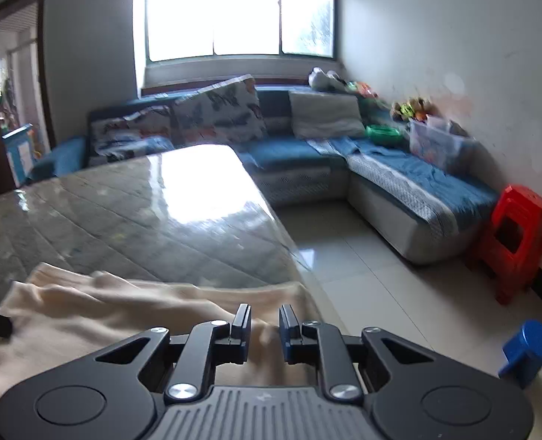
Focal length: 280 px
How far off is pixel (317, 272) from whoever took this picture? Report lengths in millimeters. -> 1241 mm from the camera.
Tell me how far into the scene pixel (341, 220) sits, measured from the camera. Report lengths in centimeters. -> Somewhere near 163.5 cm.
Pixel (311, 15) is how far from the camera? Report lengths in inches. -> It's roughly 95.3 in from the lens.
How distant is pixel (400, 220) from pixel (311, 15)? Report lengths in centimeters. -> Close to 256.6 cm.
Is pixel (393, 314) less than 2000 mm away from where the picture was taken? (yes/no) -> Yes.
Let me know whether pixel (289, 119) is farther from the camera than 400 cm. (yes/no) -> No.
